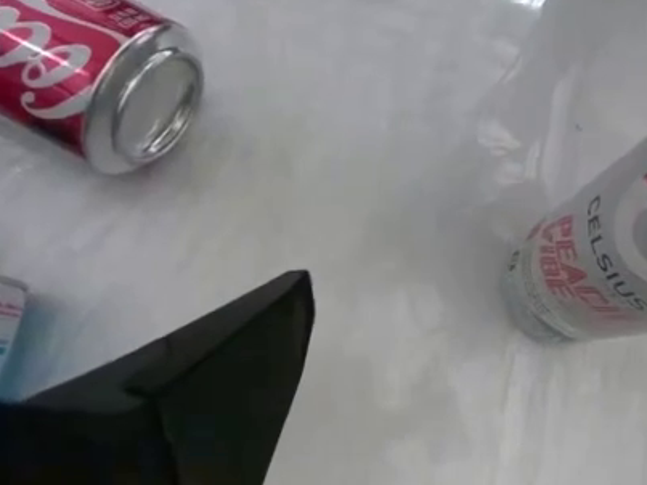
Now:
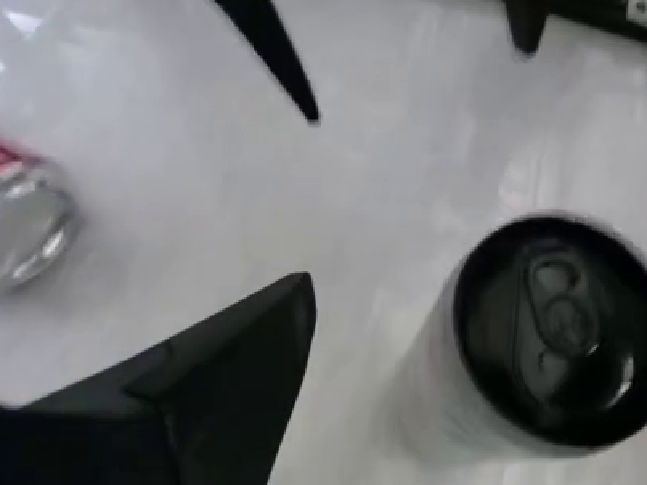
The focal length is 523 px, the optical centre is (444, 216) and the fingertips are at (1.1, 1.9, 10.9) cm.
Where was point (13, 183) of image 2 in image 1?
[156, 48]
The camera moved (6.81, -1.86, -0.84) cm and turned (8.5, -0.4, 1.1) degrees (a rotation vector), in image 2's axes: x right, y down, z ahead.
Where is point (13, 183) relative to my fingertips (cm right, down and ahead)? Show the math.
Match in image 1: (156, 48)
Lens distortion: small
Without the rotation = (156, 48) rotated by (-8.5, 0.4, -1.1) degrees = (168, 136)
Parallax in x = 168 − 13 = 155 px
Pixels from centre = 168 − 444 = -276 px
Depth = (focal length × move right − pixels from centre × move ahead) / parallax = (523 × 6.81 − (-276) × (-0.84)) / 155 = (3561.63 − 231.84) / 155 = 3329.79 / 155 = 21.5 cm
Right of the camera ≈ -17.9 cm
Down from the camera ≈ -1.4 cm
From the fingertips = (right, down, depth) − fingertips = (-17.9, -1.4, 21.5) − (1.1, 1.9, 10.9) = (-19.0, -3.3, 10.6) cm
If I closed now, would that point be between the fingertips? no
